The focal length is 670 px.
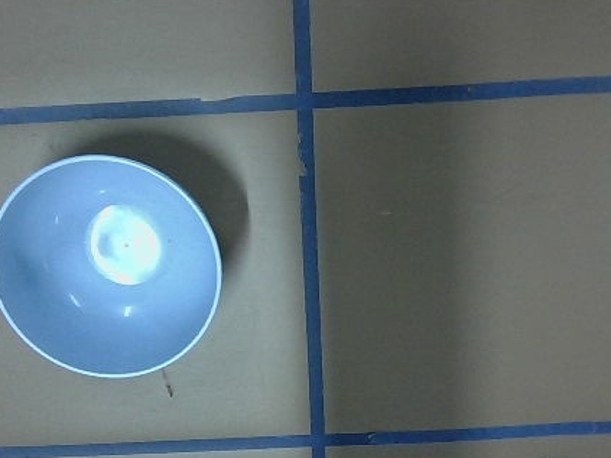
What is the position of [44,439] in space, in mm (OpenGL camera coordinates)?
(-188, -152, -473)

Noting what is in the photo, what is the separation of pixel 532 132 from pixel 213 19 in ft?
0.684

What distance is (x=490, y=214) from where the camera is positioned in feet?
1.439

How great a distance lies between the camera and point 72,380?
1.518 feet

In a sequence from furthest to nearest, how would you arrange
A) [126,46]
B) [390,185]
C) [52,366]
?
[52,366]
[390,185]
[126,46]

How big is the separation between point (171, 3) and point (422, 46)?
0.502 feet

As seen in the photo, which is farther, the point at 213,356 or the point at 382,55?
the point at 213,356

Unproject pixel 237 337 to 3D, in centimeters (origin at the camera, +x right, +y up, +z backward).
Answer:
(-4.7, -7.5, -45.8)

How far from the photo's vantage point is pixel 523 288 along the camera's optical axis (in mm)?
452

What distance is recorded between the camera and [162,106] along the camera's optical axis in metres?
0.414

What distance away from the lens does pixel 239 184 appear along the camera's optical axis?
430mm

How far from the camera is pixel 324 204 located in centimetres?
43.4

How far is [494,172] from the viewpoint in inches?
16.98

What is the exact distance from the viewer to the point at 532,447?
485 mm

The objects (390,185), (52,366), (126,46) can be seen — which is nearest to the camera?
(126,46)

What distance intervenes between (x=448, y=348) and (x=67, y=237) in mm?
264

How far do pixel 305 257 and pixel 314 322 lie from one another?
47mm

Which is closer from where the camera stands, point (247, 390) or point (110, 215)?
point (110, 215)

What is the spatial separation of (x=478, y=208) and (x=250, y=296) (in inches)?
6.31

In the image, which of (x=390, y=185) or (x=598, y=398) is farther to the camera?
(x=598, y=398)

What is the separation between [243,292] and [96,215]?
0.356ft

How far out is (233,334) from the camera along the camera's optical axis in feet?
1.500

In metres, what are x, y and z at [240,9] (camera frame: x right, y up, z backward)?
(-0.039, 0.131, -0.401)
